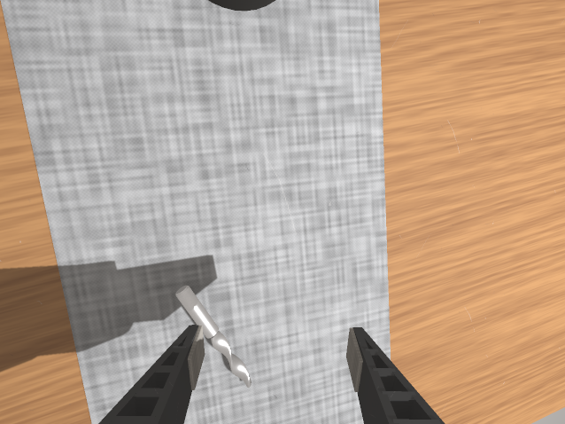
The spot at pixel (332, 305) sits 269 mm from the camera.
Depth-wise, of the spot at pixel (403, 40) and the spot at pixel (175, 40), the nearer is the spot at pixel (175, 40).
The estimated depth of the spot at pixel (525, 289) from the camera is 326 mm.
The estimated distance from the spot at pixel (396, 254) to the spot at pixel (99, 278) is 241 mm.
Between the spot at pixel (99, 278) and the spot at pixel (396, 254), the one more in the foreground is the spot at pixel (99, 278).
